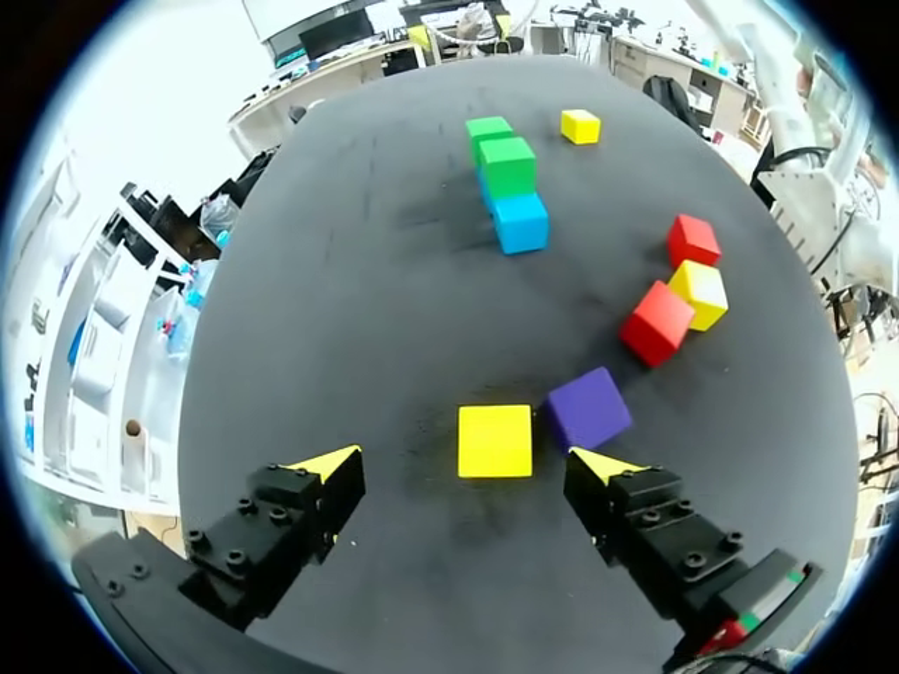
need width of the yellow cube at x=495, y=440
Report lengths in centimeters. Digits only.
3.1
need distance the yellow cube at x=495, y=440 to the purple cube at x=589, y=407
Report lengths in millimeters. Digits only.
42
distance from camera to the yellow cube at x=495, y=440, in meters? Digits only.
0.116
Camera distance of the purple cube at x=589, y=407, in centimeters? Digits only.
11.5
